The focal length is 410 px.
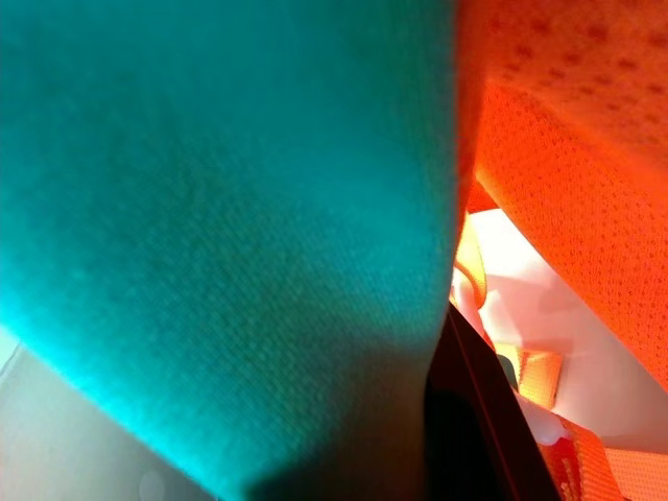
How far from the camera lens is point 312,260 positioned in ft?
0.178

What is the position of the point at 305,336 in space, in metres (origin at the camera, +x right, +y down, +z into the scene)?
(-0.003, 0.011, 0.055)

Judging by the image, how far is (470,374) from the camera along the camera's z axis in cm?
6.6

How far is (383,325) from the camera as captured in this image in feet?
0.193

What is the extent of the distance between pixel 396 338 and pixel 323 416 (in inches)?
0.59

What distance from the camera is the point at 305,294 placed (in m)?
0.054

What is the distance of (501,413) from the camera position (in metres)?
0.063

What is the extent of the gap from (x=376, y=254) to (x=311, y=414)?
0.077 ft

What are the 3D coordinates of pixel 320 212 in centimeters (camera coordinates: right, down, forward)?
(-0.1, -0.5, 5.4)

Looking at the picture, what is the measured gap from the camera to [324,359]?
0.056 m

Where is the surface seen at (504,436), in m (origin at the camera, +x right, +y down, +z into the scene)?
(0.026, 0.028, 0.060)

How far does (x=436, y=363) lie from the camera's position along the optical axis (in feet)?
0.218

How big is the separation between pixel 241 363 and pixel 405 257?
2.7 cm

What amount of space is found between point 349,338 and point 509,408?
2.9 centimetres

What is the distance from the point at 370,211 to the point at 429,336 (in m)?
0.023

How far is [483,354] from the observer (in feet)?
0.229

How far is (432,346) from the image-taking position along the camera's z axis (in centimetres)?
6.5
